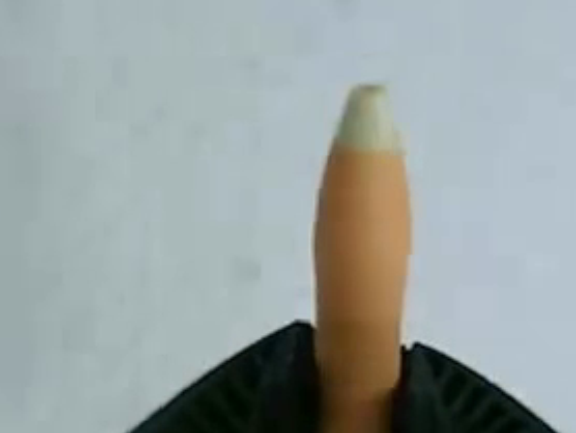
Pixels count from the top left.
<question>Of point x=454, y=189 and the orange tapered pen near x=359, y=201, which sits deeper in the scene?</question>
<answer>Point x=454, y=189.</answer>
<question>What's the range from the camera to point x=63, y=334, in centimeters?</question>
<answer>27.5 cm.</answer>
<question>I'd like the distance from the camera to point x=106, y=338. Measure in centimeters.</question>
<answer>27.9 cm.</answer>
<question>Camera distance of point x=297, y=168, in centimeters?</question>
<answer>31.0 cm.</answer>
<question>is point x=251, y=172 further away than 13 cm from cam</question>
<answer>Yes.</answer>
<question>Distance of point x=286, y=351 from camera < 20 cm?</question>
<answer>Yes.</answer>
